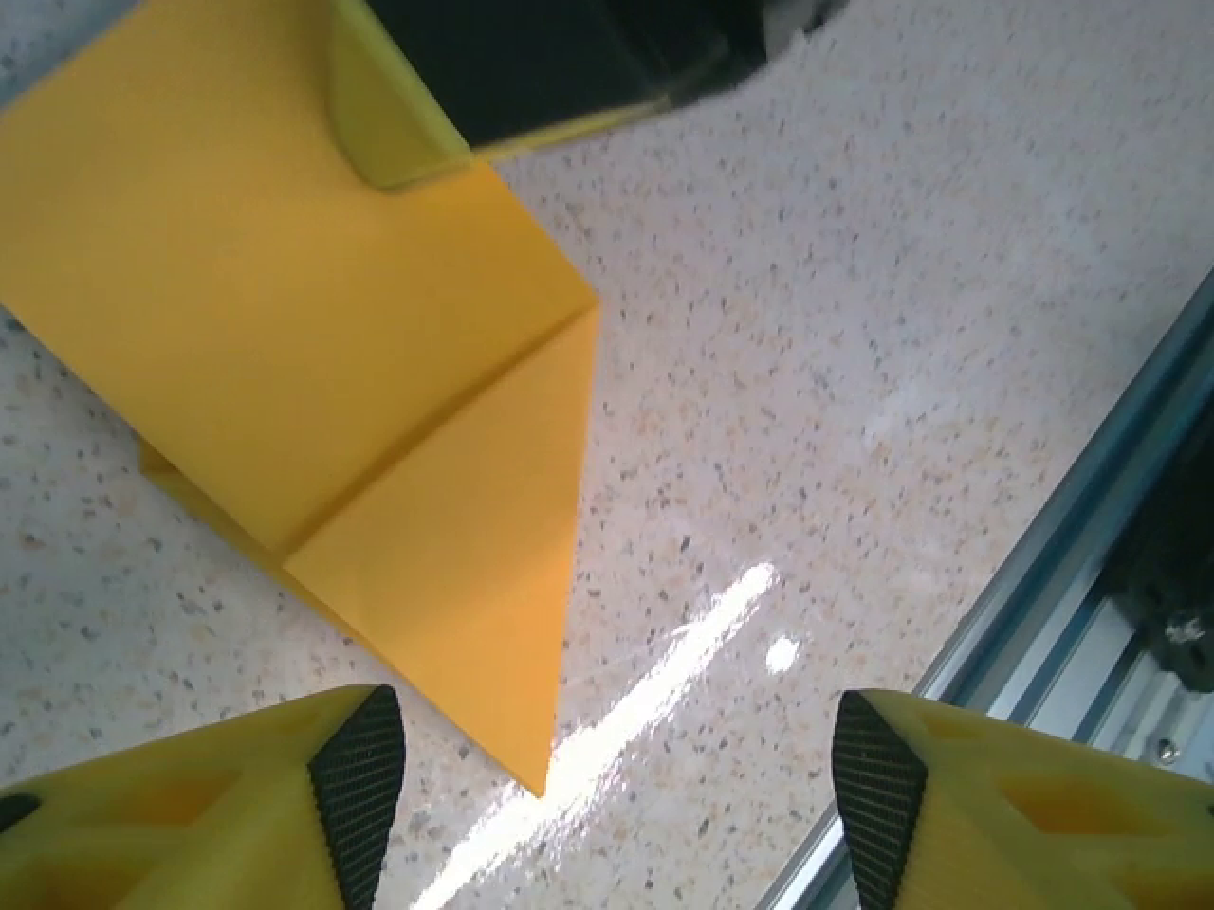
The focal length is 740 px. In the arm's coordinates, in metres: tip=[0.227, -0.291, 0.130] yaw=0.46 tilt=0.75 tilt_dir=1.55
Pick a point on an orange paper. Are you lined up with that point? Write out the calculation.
Orange paper: at (348, 368)
Going straight down, the gripper lands at: (465, 657)
Error right in the image ≈ -0.032 m
Error up in the image ≈ 0.065 m
Image right, in the arm's axes = (cos(yaw), sin(yaw)) = (cos(0.46), sin(0.46)) = (0.896, 0.444)
Image up, in the arm's axes = (-sin(yaw), cos(yaw)) = (-0.444, 0.896)
Move = error right · image right + error up · image up = -0.032 · (0.896, 0.444) + 0.065 · (-0.444, 0.896) = (-0.058, 0.044) m
Goal = tip + move = (0.227, -0.291) + (-0.058, 0.044) = (0.169, -0.247) m
Length of the move = √((-0.058)² + 0.044²) = 0.073 m
Lined up (within 0.02 m)? 0.073 ≥ 0.02, so no
